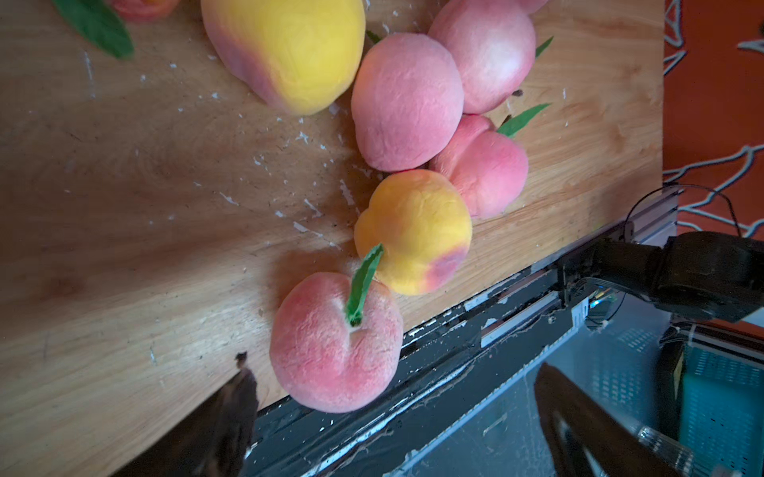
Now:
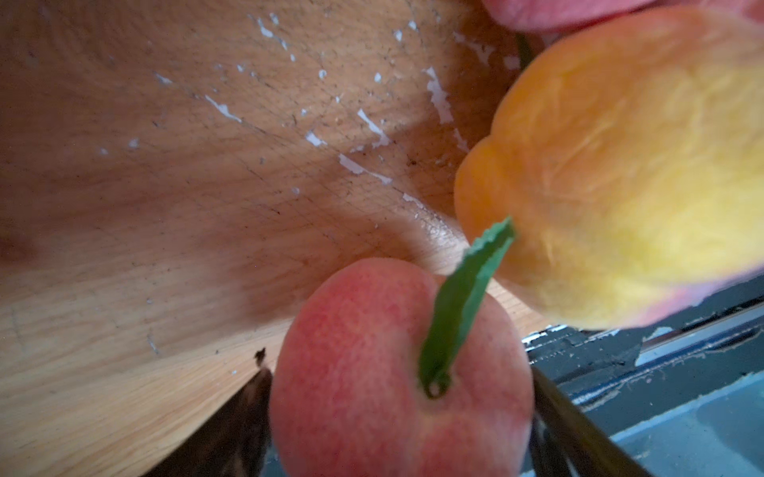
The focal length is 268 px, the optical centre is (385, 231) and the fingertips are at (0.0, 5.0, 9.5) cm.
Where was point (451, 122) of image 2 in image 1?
[354, 204]
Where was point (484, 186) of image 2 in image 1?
[367, 233]
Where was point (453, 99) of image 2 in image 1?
[354, 193]
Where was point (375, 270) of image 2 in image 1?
[322, 276]
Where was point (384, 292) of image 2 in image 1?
[328, 283]
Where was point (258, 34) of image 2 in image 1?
[253, 163]
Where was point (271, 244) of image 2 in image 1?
[249, 275]
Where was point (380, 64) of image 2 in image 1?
[316, 177]
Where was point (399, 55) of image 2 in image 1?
[325, 173]
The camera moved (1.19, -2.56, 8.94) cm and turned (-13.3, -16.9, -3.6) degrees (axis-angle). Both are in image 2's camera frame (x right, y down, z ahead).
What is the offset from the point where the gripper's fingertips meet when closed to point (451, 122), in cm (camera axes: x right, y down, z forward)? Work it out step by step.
Same point in image 1: (354, 204)
Lens distortion: small, but non-square pixels can throw off triangulation
Depth ≈ 10.9 cm
Right of the camera ≈ 2.7 cm
Down from the camera ≈ -4.2 cm
From the fingertips = (right, down, depth) - fingertips = (2.7, -4.2, 10.9) - (0.0, 5.0, 9.5) = (2.7, -9.2, 1.4) cm
Is that point where the fingertips would close? no
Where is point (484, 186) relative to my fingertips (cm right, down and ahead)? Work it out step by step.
Same point in image 1: (367, 233)
Lens distortion: small
With the camera's turn undone = (367, 233) rotated by (13.3, 16.9, 3.6) degrees = (450, 170)
Parallax in x = 450 - 484 = -34 px
Pixels from centre = 450 - 385 = 65 px
Depth = (focal length · move right - pixels from centre · move ahead) / parallax = (268 · 1.19 - 65 · 8.94) / (-34) = (318.92 - 581.1) / (-34) = -262.18 / (-34) = 7.7 cm
Right of the camera = (x - centre x) · depth / focal length = (484 - 385) · 7.7 / 268 = 2.8 cm
Down from the camera = (y - centre y) · depth / focal length = (186 - 231) · 7.7 / 268 = -1.3 cm
From the fingertips = (right, down, depth) - fingertips = (2.8, -1.3, 7.7) - (0.0, 5.0, 9.5) = (2.8, -6.3, -1.8) cm
Is that point where the fingertips would close? no
